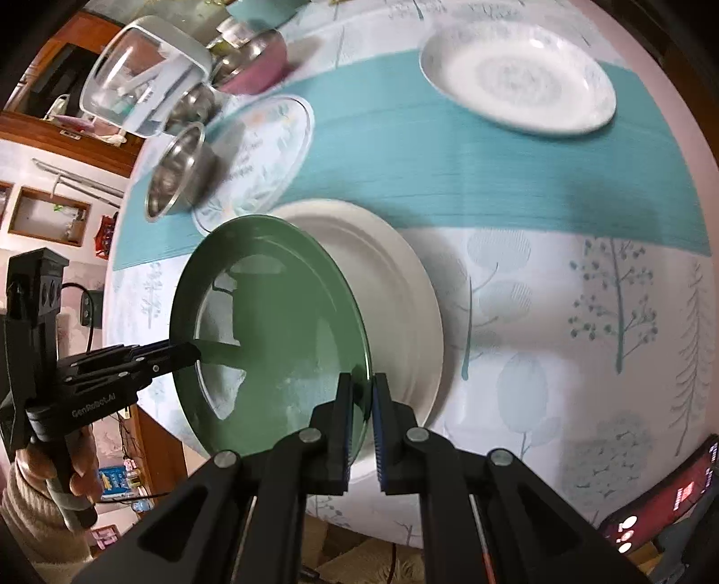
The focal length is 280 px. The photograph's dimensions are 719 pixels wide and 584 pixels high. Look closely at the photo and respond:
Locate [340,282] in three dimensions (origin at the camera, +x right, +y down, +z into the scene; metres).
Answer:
(-0.009, -0.012, 0.123)

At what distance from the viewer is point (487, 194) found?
165 mm

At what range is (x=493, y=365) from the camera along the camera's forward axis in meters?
0.158

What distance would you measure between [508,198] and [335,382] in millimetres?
163

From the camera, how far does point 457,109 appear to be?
0.175 metres

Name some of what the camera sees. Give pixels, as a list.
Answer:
- patterned white plate (516, 76)
- glass container (139, 76)

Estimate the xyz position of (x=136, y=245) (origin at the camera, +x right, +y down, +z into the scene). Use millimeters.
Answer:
(-433, -123, 390)

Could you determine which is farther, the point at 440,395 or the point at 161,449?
the point at 161,449

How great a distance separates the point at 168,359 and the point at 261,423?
0.081m

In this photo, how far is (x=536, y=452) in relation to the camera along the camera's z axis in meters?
0.139

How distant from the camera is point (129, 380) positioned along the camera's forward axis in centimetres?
11.8

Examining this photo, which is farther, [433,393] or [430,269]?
[430,269]

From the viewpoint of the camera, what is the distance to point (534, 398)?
0.145 metres

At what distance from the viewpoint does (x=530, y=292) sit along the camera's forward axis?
5.97 inches

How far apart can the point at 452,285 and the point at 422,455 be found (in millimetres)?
126

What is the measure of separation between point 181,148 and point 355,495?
47.8 centimetres

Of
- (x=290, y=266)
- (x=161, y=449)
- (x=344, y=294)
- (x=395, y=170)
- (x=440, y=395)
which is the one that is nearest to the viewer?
(x=344, y=294)

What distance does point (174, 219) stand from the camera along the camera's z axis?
0.324 m
